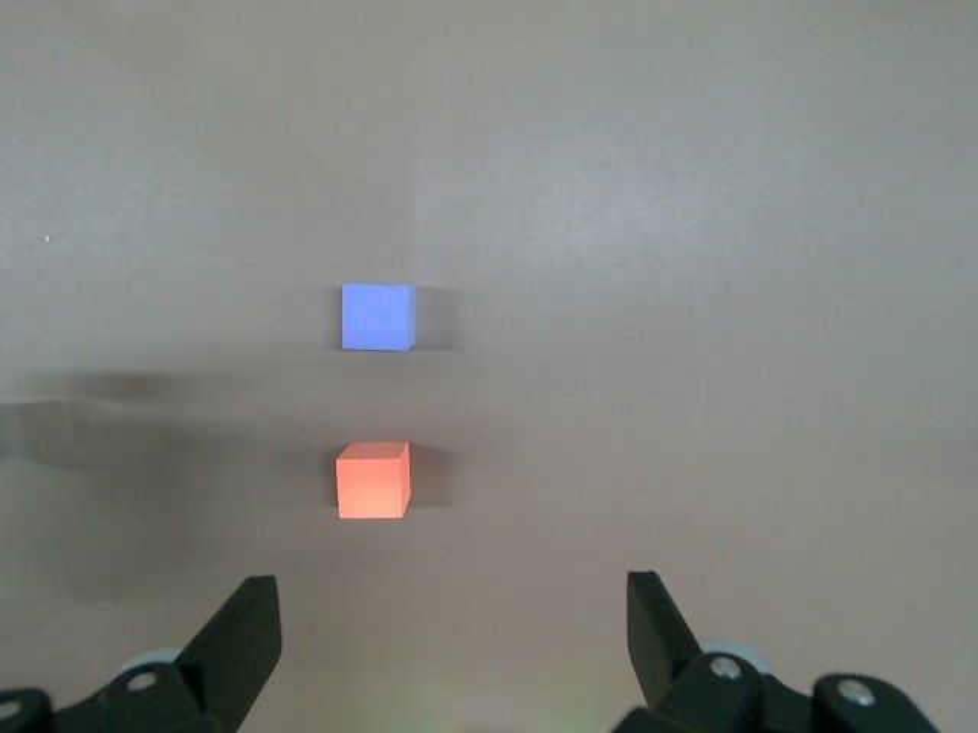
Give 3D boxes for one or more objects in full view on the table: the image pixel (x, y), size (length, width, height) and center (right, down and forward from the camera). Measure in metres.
- orange cube: [373, 478], [0.068, 0.066, 0.061], [-0.112, 0.109, 0.601] m

